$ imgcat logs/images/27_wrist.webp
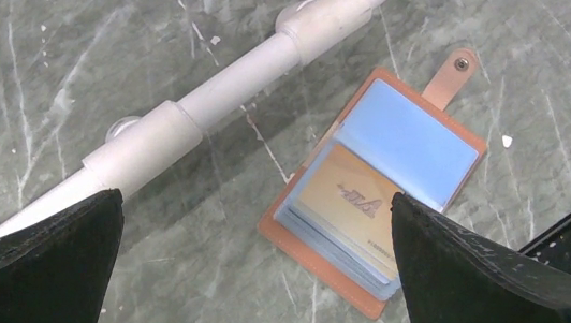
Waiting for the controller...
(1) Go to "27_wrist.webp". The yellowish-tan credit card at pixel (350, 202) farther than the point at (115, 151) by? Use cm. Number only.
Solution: 5.7
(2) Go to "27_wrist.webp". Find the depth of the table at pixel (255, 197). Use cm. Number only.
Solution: 33.2
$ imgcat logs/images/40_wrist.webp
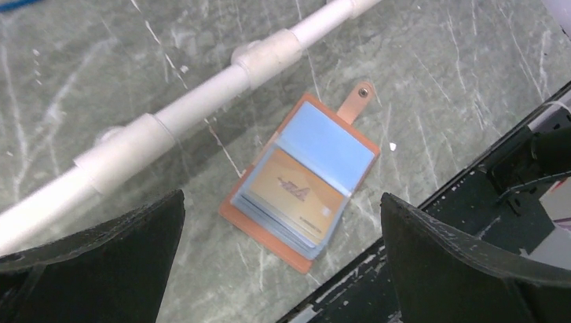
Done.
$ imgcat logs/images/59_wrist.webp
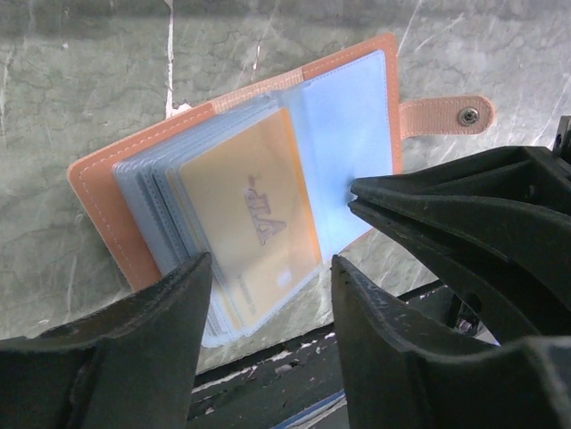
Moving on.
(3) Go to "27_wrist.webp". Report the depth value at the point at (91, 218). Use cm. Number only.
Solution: 12.3
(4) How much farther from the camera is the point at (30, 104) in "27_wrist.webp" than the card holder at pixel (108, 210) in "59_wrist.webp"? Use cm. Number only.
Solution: 18.6
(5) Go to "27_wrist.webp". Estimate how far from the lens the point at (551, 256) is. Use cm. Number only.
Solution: 35.5
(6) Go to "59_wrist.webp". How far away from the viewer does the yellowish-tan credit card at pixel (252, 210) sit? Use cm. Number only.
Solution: 15.8
